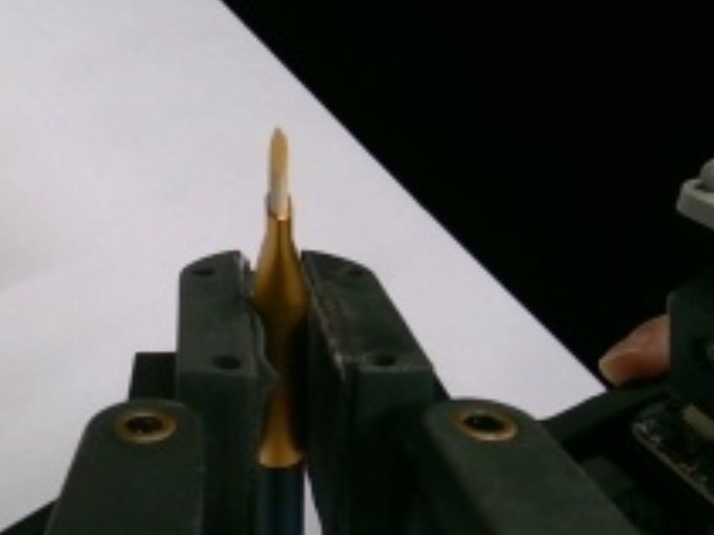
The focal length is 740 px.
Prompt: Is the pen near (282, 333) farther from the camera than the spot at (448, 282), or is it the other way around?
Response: Farther: the spot at (448, 282)

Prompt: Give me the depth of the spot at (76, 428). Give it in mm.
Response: Around 234 mm.

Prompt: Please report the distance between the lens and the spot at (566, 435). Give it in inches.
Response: Its depth is about 6.7 in.

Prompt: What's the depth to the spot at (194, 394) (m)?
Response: 0.079 m or so.

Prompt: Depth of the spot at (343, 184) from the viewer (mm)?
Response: Its depth is about 455 mm.

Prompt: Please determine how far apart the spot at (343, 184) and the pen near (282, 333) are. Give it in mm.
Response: approx 358 mm

